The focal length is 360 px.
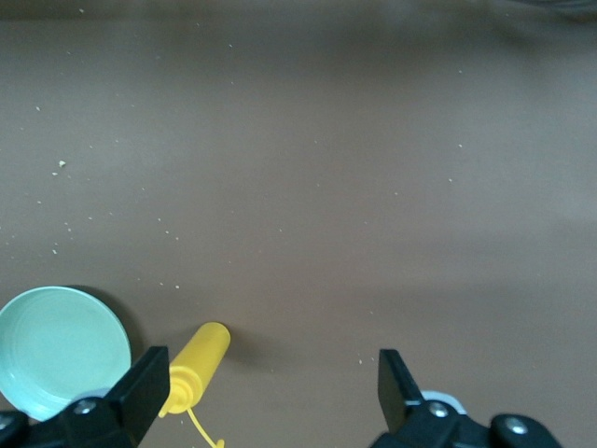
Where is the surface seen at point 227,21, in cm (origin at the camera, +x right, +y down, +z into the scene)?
(-9.5, -26.1, 45.9)

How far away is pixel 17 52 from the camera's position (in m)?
0.473

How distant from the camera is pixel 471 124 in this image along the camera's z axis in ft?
1.515

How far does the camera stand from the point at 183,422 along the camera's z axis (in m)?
0.520

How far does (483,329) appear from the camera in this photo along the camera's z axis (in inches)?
19.27

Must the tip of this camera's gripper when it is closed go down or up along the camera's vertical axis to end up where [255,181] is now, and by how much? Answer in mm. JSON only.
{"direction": "up", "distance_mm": 118}

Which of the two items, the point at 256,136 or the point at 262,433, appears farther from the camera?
the point at 262,433

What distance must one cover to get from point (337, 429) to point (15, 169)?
1.887 ft

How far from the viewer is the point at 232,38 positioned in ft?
1.513

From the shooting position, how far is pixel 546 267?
0.478m

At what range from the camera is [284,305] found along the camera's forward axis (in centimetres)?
49.4

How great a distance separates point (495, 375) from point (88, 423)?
538 millimetres

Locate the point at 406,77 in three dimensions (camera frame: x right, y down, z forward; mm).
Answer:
(134, -190, 458)

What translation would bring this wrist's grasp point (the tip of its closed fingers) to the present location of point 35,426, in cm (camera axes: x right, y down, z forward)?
(-6.7, -0.1, -5.8)

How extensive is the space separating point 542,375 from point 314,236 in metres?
0.369

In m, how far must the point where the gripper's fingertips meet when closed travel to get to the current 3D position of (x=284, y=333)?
0.346

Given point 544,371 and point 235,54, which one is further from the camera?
point 544,371

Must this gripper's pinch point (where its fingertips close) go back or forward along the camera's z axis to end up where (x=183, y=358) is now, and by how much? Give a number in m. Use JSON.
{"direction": "forward", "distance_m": 0.230}

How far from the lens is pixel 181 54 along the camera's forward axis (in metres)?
0.465

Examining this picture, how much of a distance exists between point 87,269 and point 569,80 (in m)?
0.685

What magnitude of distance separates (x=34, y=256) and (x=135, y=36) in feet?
1.088

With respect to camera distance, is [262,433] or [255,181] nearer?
[255,181]

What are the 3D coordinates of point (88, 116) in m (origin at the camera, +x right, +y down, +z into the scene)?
(-0.284, -0.146, 0.478)

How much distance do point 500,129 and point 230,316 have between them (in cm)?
43.5

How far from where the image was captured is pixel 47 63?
1.550ft
